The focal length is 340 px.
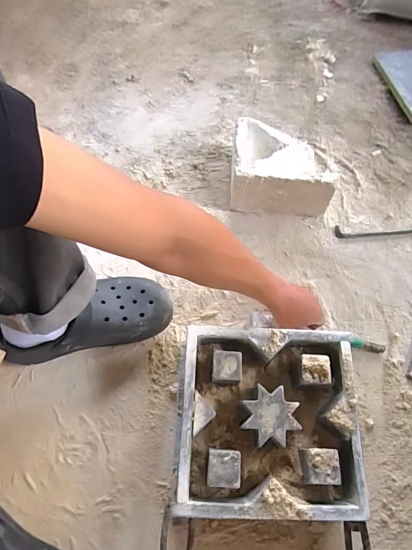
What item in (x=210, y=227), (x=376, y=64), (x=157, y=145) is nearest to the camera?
(x=210, y=227)

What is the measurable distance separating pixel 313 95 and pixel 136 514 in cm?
97.7

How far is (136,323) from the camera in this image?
0.541m

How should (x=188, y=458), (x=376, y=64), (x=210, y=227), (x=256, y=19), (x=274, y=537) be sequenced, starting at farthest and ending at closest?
(x=256, y=19) > (x=376, y=64) > (x=274, y=537) > (x=188, y=458) > (x=210, y=227)

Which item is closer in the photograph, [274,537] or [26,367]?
[274,537]

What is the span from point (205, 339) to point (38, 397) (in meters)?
0.282

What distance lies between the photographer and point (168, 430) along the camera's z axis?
0.530 meters

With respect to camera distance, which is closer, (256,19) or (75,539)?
(75,539)

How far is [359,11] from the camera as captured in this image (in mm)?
1079

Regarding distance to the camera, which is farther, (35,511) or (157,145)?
(157,145)

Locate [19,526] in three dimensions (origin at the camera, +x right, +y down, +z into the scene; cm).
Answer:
(-26.0, 35.1, 46.5)

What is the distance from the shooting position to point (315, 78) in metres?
0.913

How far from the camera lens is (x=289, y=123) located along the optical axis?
85.8 centimetres

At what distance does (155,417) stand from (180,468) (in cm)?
15.4

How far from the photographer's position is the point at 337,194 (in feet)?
2.455

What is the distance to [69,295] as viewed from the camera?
17.68 inches

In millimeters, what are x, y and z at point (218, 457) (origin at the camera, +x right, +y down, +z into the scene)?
(16, 222, 398)

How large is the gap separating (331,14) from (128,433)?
129.5 centimetres

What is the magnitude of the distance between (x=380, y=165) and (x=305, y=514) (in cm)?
74.3

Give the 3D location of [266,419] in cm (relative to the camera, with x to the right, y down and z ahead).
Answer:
(7.8, 18.4, 41.8)

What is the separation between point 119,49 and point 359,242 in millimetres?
809

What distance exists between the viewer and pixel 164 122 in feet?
2.758

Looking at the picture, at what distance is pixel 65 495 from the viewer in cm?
48.6
